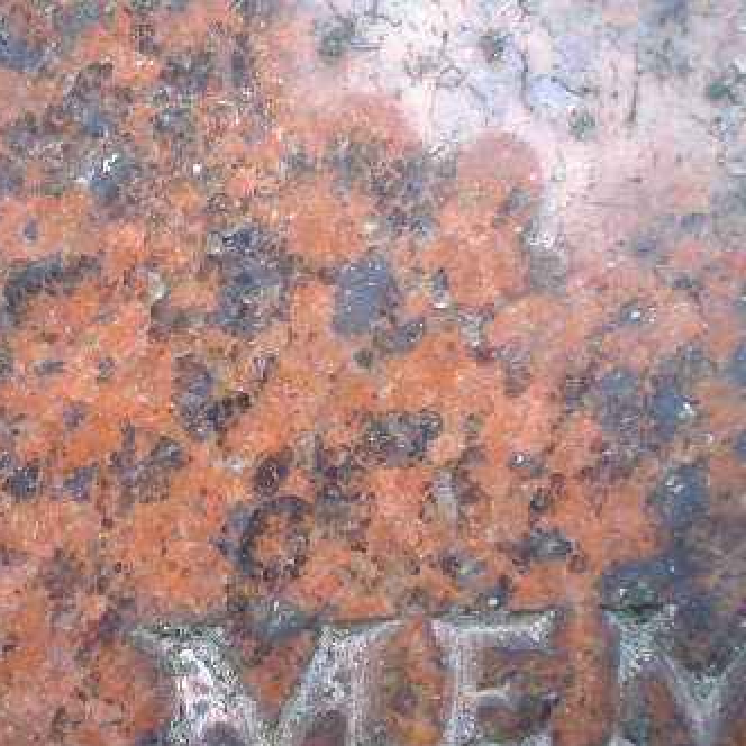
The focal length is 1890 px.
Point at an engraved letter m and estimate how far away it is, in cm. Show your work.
Location: (243, 717)
Edge pixels: (174, 708), (371, 704)
Size in pixels = sqrt((371 - 174)**2 + (708 - 704)**2) = 197 px
Physical size ~ 2.5 cm
Distance from the camera = focal length * physical size / size in pixels = 1890 * 2.5 / 197 = 24.0 cm
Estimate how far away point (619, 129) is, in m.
0.243
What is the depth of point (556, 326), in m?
0.243
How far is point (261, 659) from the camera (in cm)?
24.0
